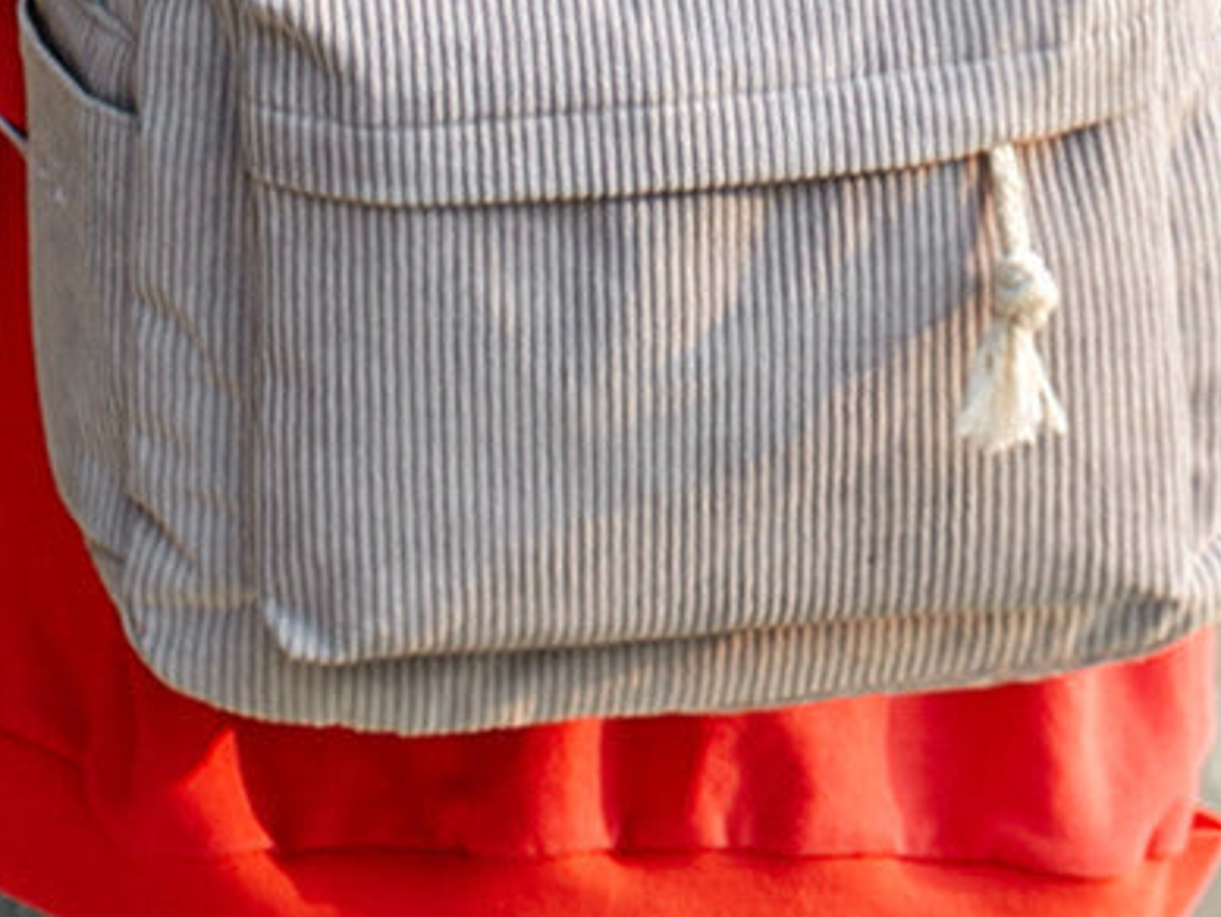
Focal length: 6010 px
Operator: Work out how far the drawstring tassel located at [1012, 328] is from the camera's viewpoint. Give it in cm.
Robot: The drawstring tassel located at [1012, 328] sits about 167.4 cm away.
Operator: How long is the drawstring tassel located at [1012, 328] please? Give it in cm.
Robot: Probably 8.3 cm.
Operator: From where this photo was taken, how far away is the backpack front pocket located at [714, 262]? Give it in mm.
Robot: The camera is 1660 mm from the backpack front pocket located at [714, 262].
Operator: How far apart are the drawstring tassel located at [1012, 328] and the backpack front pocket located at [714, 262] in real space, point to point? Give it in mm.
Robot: It comes to 87 mm.
